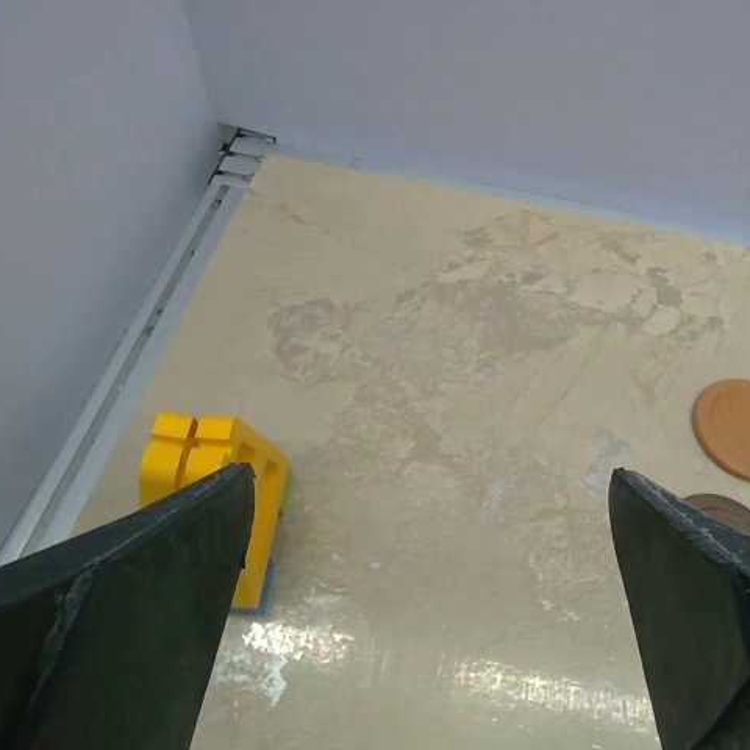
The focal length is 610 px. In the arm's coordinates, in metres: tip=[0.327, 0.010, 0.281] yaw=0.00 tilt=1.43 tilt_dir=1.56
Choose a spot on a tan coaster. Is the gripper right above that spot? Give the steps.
Tan coaster: pixel (747, 428)
Where the gripper would land: (408, 661)
Error right in the image: about 0.261 m
Error up in the image: about 0.170 m
Image right, in the arm's axes = (cos(yaw), sin(yaw)) = (cos(0.00), sin(0.00)) = (1.000, 0.000)
Image up, in the arm's axes = (-sin(yaw), cos(yaw)) = (0.000, 1.000)
Move = error right * image right + error up * image up = 0.261 * (1.000, 0.000) + 0.170 * (0.000, 1.000) = (0.261, 0.170) m
New position = tip + move = (0.327, 0.010) + (0.261, 0.170) = (0.588, 0.180) m
Length of the move = sqrt(0.261^2 + 0.170^2) = 0.311 m
Lined up (within 0.02 m)? 0.311 >= 0.02, so no
